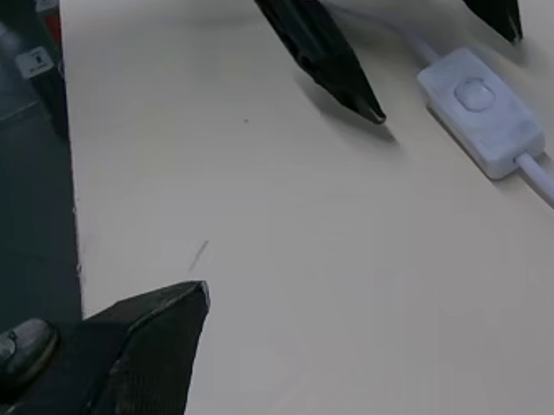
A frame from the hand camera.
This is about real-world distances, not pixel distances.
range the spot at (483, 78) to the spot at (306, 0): 2.9 inches
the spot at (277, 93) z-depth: 11.4 inches
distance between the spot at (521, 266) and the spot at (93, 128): 7.6 inches
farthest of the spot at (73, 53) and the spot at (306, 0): the spot at (73, 53)
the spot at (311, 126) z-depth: 10.7 inches
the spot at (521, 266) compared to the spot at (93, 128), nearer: the spot at (521, 266)
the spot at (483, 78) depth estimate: 9.6 inches
